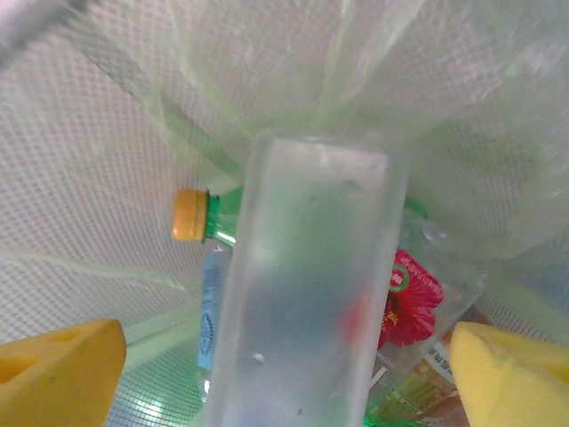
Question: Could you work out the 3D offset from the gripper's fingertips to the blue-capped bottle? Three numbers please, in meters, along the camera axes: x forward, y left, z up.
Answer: (0.147, 0.047, -0.002)

